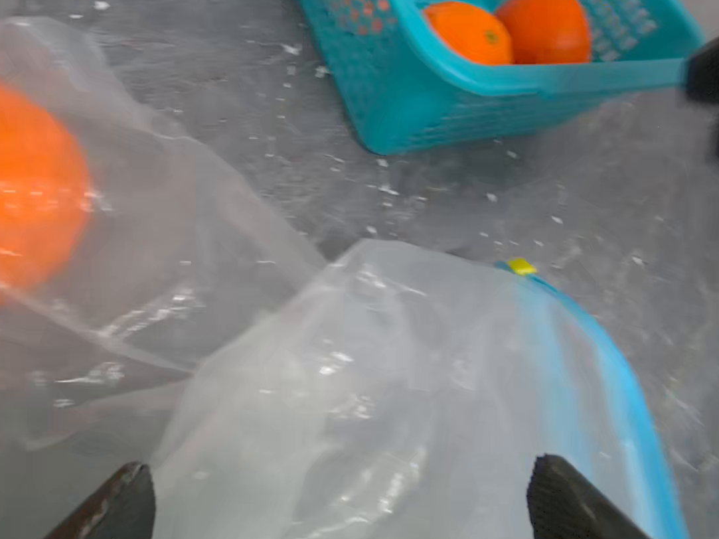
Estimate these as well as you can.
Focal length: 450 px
### My camera shows the orange located at (546, 18); should I move up or down in this frame to point straight at it?
up

### With 400 millimetres more along my pointing direction, would I still be short of the orange located at (546, 18)?
No.

### Which way is the orange located at (546, 18), left or right of the gripper jaws?
right

